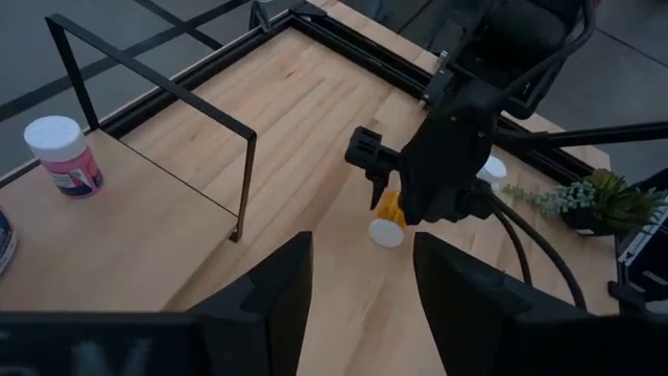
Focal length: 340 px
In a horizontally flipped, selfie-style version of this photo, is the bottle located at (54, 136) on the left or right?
right
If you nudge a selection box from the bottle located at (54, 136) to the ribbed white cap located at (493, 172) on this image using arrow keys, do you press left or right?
right
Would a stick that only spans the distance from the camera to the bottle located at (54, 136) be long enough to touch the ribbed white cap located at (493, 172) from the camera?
no
